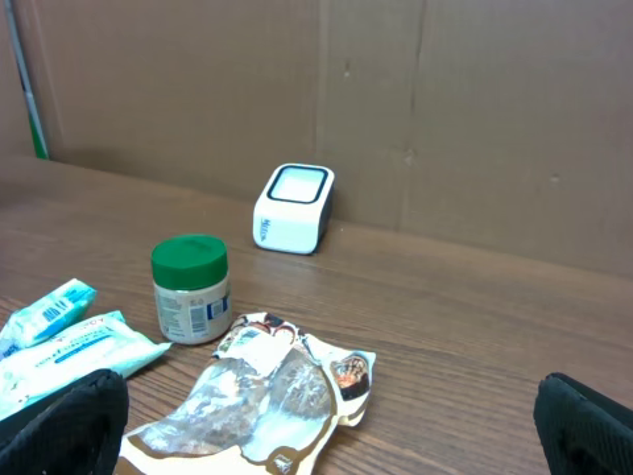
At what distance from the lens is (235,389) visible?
1.019ft

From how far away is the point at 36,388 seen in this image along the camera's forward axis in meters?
0.32

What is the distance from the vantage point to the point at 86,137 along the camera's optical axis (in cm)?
91.0

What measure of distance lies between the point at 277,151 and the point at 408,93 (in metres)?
0.23

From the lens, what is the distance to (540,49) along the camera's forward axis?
0.48 m

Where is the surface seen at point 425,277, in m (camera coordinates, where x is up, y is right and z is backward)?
(-0.049, 0.134, -0.520)

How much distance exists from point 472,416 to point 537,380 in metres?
0.08

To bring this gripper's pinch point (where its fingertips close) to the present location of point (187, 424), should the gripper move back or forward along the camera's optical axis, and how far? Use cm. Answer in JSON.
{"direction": "forward", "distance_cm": 18.7}

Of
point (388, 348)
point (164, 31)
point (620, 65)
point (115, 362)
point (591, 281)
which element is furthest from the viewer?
point (164, 31)

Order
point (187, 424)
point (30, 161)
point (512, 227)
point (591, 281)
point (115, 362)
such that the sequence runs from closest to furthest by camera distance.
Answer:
point (187, 424), point (115, 362), point (591, 281), point (512, 227), point (30, 161)

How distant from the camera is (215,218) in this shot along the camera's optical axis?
0.68 metres

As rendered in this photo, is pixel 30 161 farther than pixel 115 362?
Yes

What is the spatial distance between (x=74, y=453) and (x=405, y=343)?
1.163 ft

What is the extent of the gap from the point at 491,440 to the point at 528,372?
0.09 m

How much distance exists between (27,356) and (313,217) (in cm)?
32.5

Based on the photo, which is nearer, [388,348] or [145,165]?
[388,348]

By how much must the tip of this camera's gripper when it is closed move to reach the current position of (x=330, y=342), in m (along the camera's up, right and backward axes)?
(-0.065, 0.010, -0.311)

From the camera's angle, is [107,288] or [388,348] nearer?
[388,348]

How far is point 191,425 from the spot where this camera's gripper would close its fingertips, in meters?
0.22

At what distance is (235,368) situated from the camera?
1.071ft

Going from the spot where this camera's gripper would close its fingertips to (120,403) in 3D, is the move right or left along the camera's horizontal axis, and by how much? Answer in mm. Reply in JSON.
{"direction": "left", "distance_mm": 47}

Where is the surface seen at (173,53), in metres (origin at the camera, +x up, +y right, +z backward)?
(0.310, -0.240, -0.727)

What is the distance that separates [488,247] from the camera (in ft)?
1.96

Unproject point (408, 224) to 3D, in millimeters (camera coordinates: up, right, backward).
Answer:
(19, 139, -641)

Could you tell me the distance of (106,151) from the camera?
897 mm

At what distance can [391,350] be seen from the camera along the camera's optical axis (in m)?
0.40

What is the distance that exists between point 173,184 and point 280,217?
0.37 meters
